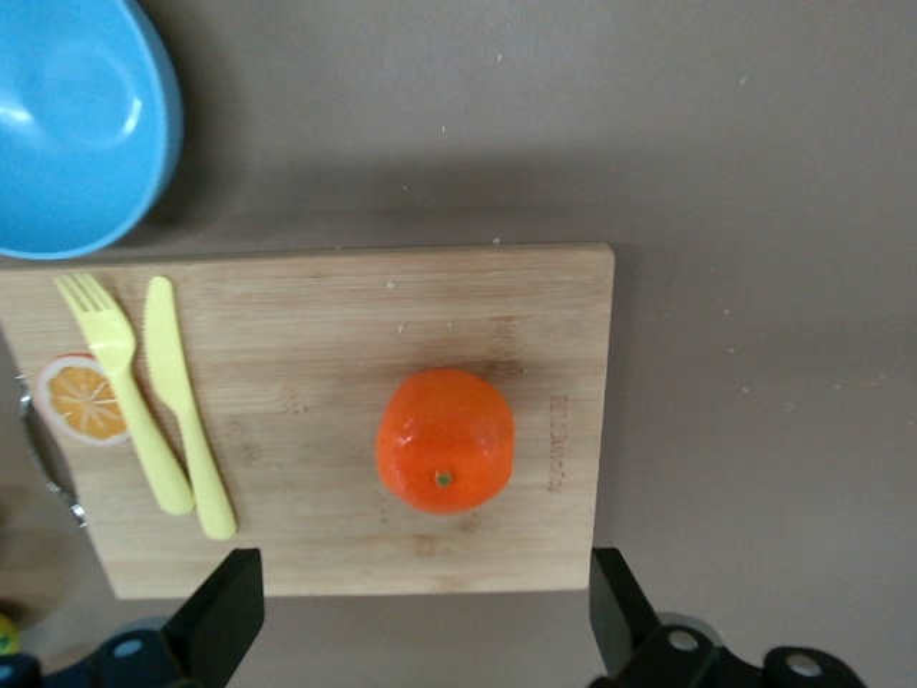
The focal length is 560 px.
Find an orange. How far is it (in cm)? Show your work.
Pixel: (443, 442)
Endpoints: (445, 369), (445, 513)
Apparent size = 513 - 369 = 144 px
Real size ≈ 7.4 cm
Distance from the camera = focal length × real size / apparent size = 560 × 7.4 / 144 = 28.8 cm
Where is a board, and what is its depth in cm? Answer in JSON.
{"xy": [317, 373], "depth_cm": 31.0}
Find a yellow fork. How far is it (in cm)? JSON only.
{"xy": [122, 389], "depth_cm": 30.6}
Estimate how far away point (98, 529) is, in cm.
35.8
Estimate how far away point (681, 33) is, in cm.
25.3
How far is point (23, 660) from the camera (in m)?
0.100
